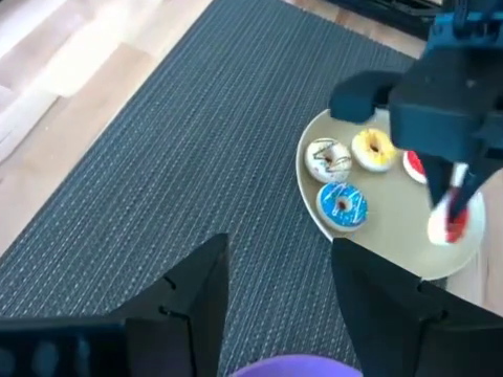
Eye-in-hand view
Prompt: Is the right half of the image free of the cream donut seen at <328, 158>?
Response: No

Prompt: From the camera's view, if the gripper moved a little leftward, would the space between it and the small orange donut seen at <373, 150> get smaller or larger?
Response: Larger

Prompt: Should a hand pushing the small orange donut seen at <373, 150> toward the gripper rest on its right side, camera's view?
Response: Yes

